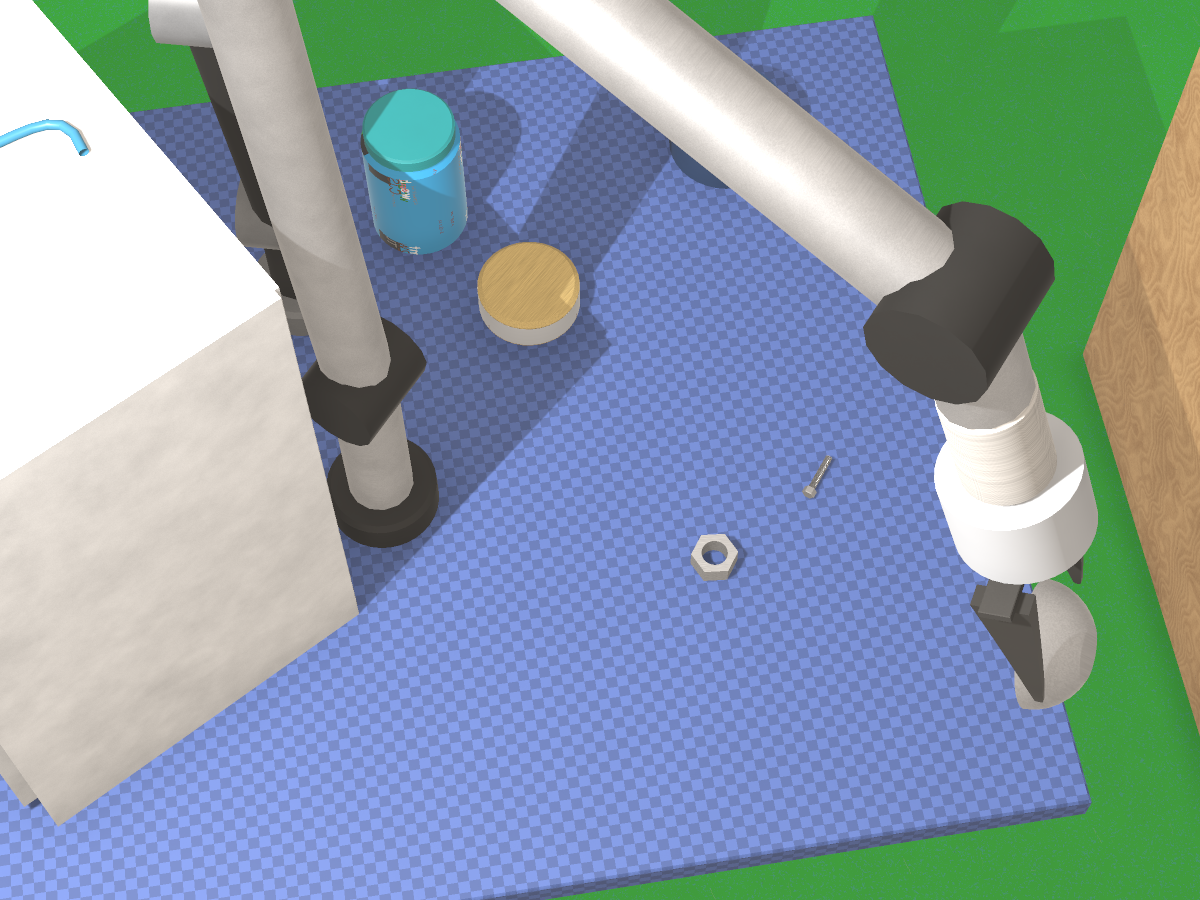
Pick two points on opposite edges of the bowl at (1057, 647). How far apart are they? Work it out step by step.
True size ≈ 7.2 cm
Endpoints: (1044, 708), (1071, 590)
Size in pixels = sqrt((1071 - 1044)^2 + (708 - 590)^2) = 121 px
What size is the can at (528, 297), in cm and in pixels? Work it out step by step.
True size ≈ 8.8 cm
Endpoints: (528, 242), (528, 344)
Size in pixels = 344 - 242 = 102 px
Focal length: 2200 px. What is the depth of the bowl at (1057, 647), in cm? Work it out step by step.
Distance from the camera = focal length * true size / size in pixels = 2200 * 7.2 / 121 = 130.9 cm
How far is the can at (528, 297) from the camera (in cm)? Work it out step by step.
Distance from the camera = focal length * true size / size in pixels = 2200 * 8.8 / 102 = 189.8 cm
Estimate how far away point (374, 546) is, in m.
1.735
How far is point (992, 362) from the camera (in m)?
1.030
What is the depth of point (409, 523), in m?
1.716
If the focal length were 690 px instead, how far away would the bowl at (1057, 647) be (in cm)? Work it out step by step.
Distance from the camera = focal length * true size / size in pixels = 690 * 7.2 / 121 = 41.1 cm
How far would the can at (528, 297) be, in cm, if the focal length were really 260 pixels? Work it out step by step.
Distance from the camera = focal length * true size / size in pixels = 260 * 8.8 / 102 = 22.4 cm
